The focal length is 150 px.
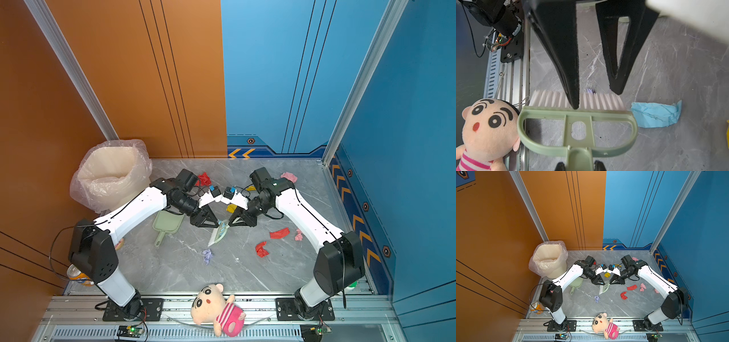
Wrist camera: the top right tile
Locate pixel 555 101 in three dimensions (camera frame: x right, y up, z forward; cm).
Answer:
(-3.6, -1.4, 14.7)

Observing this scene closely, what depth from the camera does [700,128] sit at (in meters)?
0.26

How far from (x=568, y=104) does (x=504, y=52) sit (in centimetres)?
36.4

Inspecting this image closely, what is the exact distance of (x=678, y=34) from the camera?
30.9 cm

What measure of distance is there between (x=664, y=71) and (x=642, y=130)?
10.8 cm

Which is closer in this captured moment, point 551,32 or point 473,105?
point 551,32

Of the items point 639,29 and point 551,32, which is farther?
point 639,29

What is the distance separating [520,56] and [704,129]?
413mm

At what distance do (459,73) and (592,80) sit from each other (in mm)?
437

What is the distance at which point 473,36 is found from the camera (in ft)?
1.60

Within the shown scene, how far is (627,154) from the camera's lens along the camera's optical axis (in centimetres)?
27.1

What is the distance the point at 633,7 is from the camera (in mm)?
103

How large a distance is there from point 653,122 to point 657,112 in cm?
1.7

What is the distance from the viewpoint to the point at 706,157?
0.24m

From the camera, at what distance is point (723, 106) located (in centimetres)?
25.7

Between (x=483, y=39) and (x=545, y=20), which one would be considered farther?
(x=483, y=39)

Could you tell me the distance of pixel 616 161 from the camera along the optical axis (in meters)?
0.27

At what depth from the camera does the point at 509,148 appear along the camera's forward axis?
28.8 centimetres

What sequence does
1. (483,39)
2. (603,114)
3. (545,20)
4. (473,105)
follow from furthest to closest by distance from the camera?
(483,39), (473,105), (603,114), (545,20)

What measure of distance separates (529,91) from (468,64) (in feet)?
0.84

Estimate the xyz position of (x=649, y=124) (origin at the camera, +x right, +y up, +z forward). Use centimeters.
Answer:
(9.2, -5.9, 26.5)

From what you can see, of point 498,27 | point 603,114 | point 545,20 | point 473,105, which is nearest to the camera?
point 545,20

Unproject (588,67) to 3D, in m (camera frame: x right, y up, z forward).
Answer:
(-0.009, 0.038, 0.339)
